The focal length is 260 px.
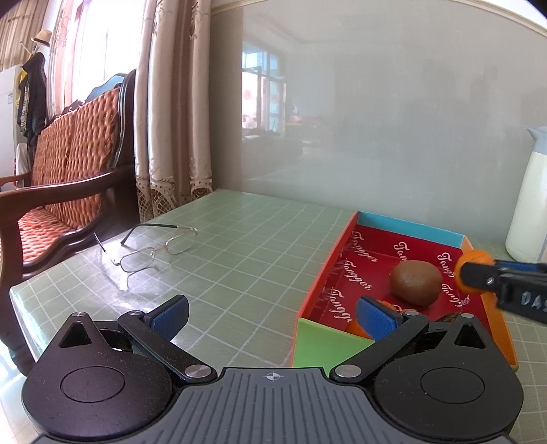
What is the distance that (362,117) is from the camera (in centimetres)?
46.7

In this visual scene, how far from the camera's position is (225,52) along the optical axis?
54.0cm

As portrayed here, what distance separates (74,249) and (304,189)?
0.640 meters

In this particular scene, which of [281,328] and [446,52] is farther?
[446,52]

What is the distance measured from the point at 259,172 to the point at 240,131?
11.8 centimetres

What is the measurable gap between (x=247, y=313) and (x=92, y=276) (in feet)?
0.685

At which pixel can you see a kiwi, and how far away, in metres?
(415, 282), 0.226 metres

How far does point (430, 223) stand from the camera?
47.4cm

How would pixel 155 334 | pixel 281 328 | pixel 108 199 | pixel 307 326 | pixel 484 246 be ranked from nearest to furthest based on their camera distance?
pixel 155 334, pixel 307 326, pixel 281 328, pixel 484 246, pixel 108 199

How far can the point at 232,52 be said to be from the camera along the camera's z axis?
0.531 m

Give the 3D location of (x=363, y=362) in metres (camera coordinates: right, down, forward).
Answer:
(0.026, 0.036, 0.064)

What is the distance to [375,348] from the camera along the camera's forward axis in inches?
2.79

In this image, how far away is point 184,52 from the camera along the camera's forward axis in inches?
19.61

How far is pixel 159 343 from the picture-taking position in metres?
0.072

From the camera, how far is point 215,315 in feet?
0.751

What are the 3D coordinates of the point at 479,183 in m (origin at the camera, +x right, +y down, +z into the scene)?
(0.424, -0.108, 0.392)

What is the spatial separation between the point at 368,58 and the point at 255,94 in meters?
0.281

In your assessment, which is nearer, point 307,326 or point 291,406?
point 291,406
